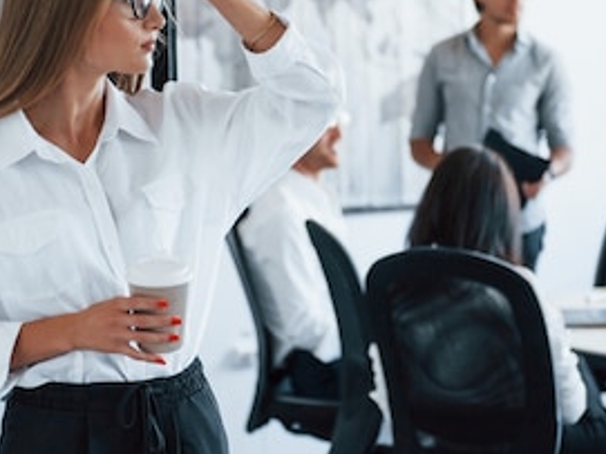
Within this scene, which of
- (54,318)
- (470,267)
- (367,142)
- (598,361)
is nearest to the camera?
(54,318)

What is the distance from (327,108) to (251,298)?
2.27 meters

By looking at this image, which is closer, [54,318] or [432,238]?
[54,318]

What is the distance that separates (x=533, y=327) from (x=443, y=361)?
10.2 inches

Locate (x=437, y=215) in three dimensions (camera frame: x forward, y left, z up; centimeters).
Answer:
(415, -29, 2)

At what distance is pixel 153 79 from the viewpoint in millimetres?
3269

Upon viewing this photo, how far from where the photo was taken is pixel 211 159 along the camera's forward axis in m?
2.61

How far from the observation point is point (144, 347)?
2337 millimetres

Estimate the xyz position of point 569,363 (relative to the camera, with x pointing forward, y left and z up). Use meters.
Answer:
(3.96, -0.54, -0.28)

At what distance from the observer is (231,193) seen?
263cm

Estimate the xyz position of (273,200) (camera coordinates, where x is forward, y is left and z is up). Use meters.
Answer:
(4.80, 0.07, 0.07)

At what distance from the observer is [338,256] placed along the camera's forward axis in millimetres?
4467

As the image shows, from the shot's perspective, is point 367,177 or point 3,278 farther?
point 367,177

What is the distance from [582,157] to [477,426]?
3224 mm

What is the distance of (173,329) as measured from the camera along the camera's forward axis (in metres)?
2.32

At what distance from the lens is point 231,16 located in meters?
2.54

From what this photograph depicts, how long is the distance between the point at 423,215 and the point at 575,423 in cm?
56

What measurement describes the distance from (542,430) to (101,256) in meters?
1.62

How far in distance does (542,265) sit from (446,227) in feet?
9.64

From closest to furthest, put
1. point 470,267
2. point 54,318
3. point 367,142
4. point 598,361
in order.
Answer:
point 54,318 → point 470,267 → point 598,361 → point 367,142

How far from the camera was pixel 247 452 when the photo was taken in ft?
21.5

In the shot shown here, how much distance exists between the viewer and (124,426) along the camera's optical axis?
2420 millimetres

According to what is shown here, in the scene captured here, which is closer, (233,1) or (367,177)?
(233,1)
